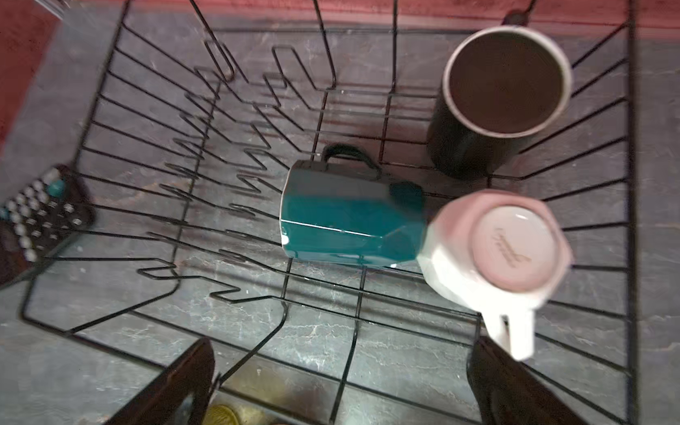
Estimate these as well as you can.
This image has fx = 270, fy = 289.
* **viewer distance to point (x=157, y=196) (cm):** 37
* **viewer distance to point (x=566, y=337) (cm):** 26
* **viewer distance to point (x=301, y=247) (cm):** 22
